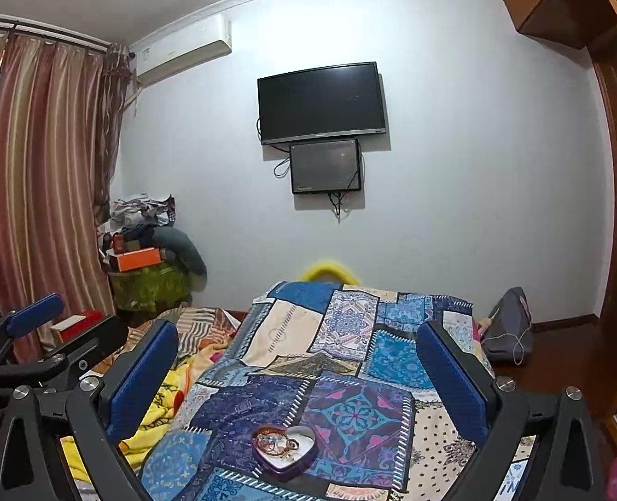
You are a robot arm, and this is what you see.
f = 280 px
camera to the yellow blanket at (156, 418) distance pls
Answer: Approx. 0.51m
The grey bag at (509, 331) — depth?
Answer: Approx. 1.25m
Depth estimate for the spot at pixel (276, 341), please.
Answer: Approx. 0.81m
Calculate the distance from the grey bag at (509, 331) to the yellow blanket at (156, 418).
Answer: Approx. 1.64m
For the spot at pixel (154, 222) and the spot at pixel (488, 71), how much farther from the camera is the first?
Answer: Approx. 0.47m
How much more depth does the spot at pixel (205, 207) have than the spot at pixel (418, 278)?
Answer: Approx. 0.25m
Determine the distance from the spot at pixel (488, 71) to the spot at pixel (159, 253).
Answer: Approx. 2.36m
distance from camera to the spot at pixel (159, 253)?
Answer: Approx. 1.59m
